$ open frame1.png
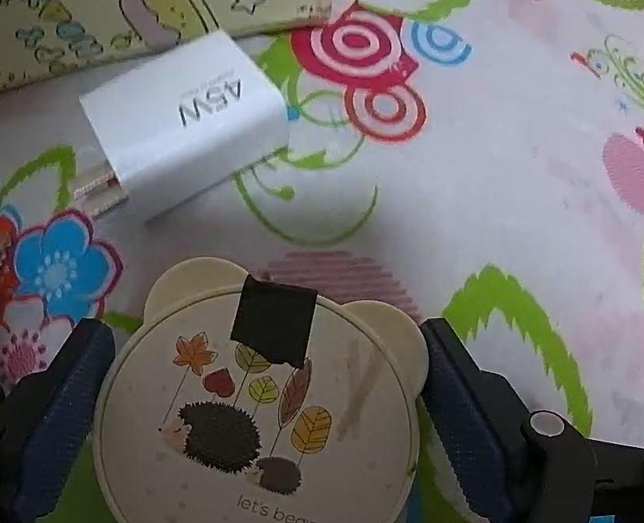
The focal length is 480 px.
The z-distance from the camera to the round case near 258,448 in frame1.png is 10 cm.
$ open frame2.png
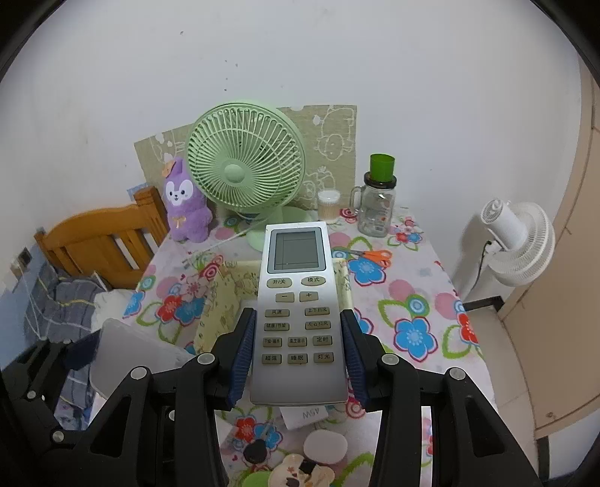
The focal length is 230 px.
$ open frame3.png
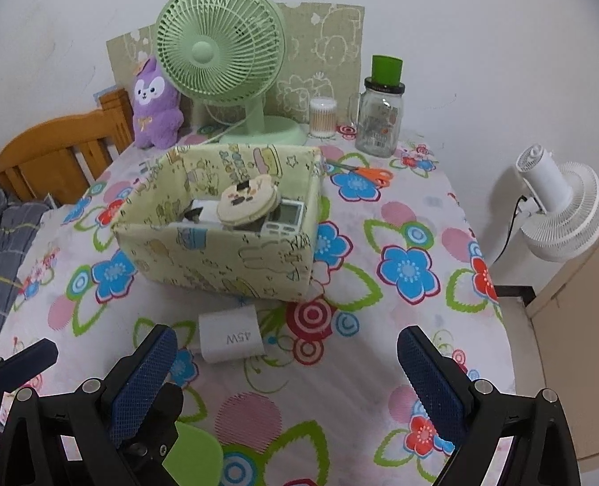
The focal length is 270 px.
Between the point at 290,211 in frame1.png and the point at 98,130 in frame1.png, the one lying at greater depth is the point at 290,211 in frame1.png.
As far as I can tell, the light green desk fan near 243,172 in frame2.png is 33 cm from the camera.
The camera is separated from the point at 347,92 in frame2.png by 42 cm.
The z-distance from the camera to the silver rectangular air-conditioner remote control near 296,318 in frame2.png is 11 cm.
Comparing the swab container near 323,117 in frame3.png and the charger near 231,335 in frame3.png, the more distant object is the swab container.
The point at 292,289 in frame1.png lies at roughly 11 cm from the camera.
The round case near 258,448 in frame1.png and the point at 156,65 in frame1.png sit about 12 cm from each other.
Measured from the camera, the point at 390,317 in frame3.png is 26 cm away.
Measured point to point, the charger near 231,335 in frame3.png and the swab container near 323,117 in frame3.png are 43 cm apart.
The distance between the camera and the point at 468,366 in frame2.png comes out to 27 cm.
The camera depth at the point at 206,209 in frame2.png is 54 cm.
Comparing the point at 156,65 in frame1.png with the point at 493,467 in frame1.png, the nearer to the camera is the point at 493,467 in frame1.png.
